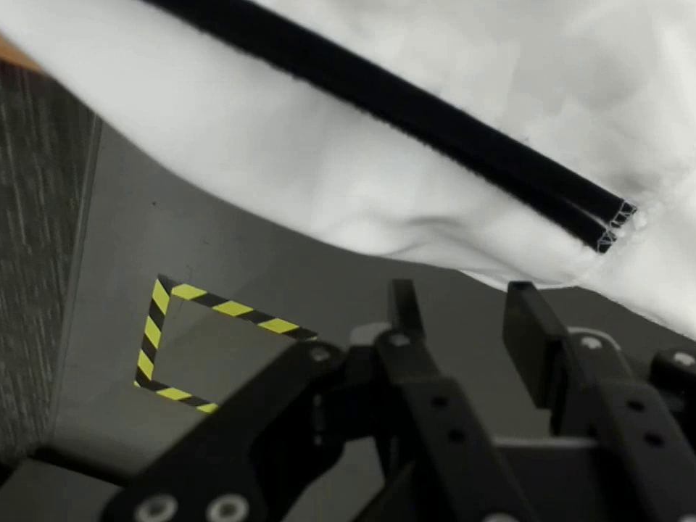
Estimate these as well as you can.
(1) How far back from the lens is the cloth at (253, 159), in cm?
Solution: 21.5 cm
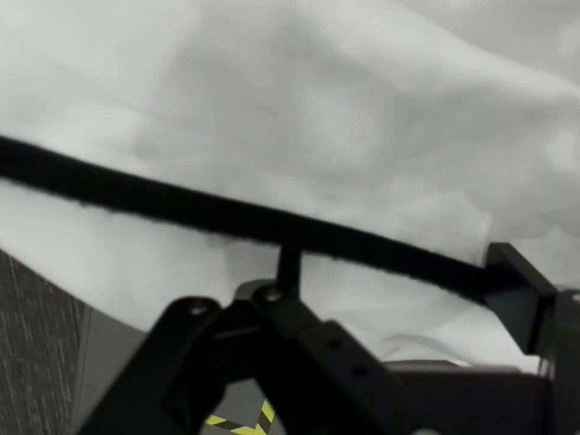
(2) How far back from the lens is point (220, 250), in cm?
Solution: 15.1 cm
